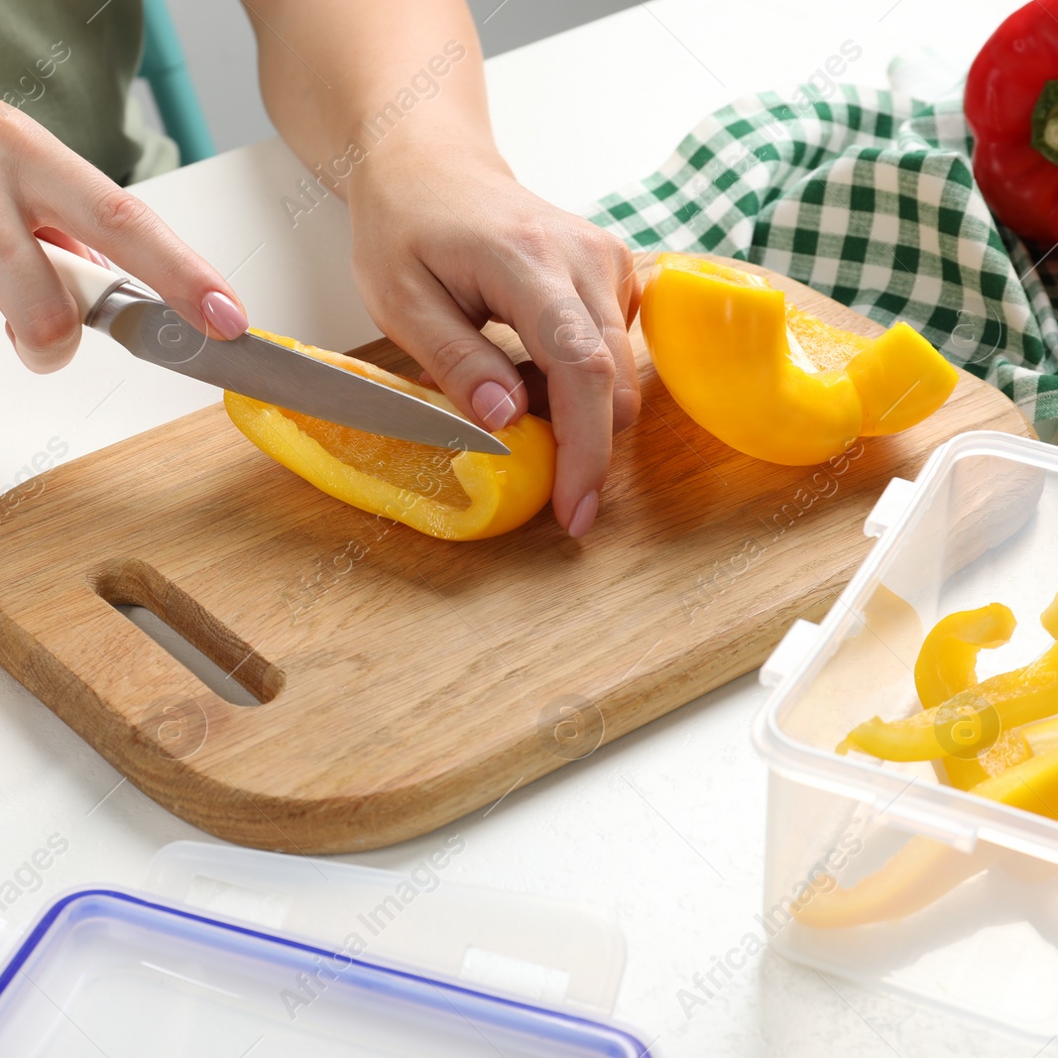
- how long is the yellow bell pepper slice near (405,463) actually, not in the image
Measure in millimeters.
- 93 mm
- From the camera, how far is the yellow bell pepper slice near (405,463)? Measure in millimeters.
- 581 mm
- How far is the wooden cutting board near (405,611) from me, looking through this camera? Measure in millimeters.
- 542 mm
